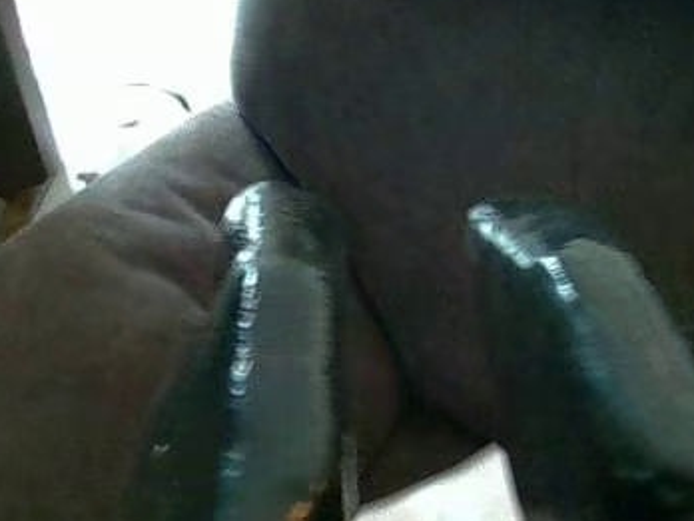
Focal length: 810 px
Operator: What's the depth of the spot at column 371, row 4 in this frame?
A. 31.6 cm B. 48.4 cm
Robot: B.
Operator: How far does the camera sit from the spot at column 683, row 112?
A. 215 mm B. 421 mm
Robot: B.
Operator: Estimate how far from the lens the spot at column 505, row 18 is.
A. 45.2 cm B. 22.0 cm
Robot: A.
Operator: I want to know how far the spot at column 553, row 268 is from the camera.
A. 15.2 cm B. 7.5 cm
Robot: B.
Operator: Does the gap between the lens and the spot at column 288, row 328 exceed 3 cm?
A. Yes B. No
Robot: A.
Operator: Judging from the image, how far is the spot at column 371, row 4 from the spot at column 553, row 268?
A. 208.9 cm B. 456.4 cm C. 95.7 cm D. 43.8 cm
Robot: D.
